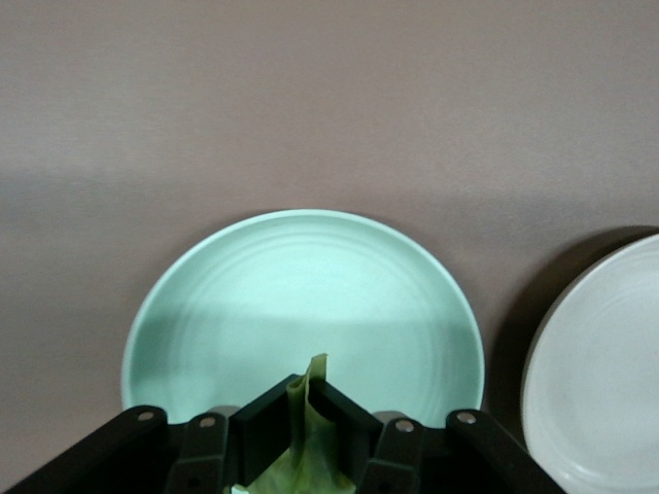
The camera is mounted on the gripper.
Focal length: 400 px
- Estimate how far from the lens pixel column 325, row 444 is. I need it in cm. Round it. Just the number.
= 11
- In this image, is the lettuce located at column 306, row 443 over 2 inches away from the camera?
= Yes.
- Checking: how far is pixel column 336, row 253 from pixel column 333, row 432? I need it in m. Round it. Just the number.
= 0.13
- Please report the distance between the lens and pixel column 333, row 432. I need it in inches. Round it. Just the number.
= 4
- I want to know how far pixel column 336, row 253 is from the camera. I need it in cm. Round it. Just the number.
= 23
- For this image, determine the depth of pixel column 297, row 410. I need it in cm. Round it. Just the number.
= 13
